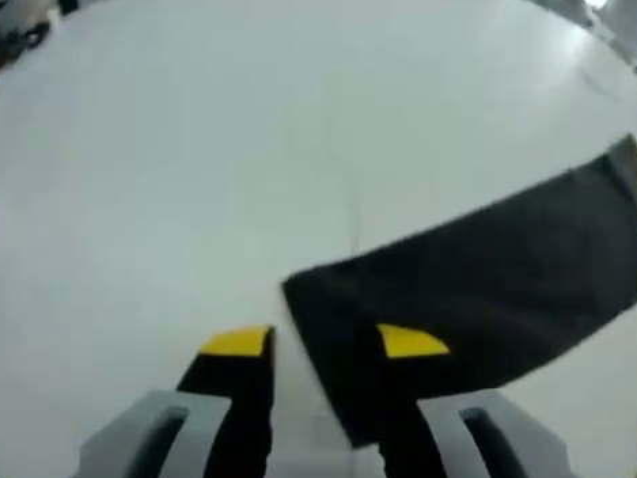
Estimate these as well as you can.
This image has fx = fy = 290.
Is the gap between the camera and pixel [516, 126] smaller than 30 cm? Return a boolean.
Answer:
true
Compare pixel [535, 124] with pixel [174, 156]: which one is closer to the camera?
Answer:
pixel [174, 156]
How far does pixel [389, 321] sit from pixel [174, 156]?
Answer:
16.2 cm
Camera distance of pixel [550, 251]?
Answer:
13.9 cm
